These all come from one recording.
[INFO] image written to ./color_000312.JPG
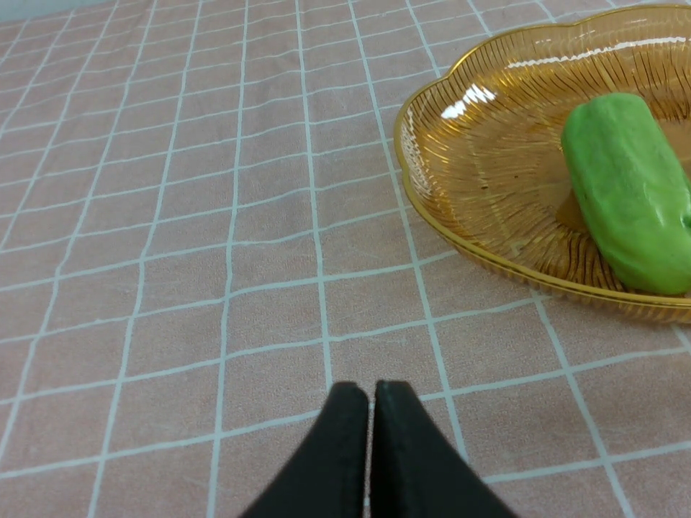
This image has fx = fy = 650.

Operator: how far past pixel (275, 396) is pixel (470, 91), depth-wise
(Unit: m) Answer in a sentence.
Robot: Behind pixel (275, 396), at a greater camera distance, sits pixel (470, 91), by 0.102 m.
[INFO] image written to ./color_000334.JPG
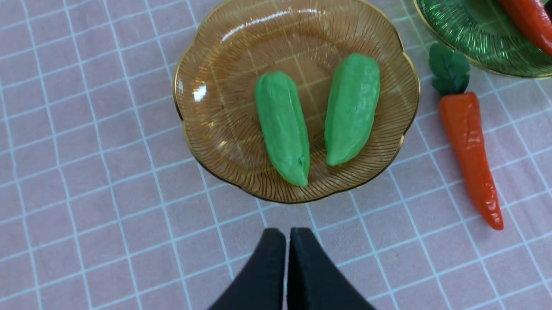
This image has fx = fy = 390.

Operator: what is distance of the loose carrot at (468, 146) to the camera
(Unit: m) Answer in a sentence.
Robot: From the viewpoint of this photo, the loose carrot at (468, 146) is 0.381 m away.
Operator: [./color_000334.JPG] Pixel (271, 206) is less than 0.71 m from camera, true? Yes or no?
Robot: Yes
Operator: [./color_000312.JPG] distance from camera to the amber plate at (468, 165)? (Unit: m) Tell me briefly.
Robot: The amber plate at (468, 165) sits 0.360 m from the camera.
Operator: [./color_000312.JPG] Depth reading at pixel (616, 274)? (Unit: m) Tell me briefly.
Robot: Pixel (616, 274) lies at roughly 0.272 m from the camera.
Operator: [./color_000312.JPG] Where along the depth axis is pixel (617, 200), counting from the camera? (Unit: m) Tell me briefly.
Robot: The image puts pixel (617, 200) at a depth of 0.261 m.
